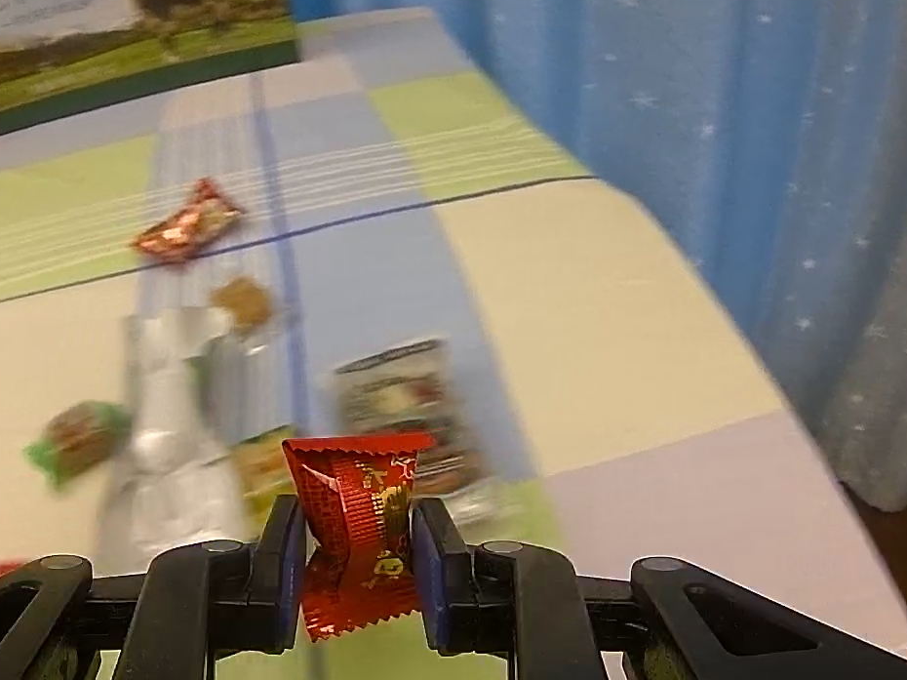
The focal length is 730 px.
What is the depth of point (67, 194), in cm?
43.3
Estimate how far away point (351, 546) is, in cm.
13.5
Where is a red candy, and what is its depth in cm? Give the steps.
Pixel: (351, 482)
Opposite edges: (356, 436), (378, 621)
Apparent size = √((378 − 356)² + (621 − 436)²) = 186 px
True size ≈ 3.7 cm
Depth = focal length × true size / apparent size = 730 × 3.7 / 186 = 14.5 cm
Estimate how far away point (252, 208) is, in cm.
38.3
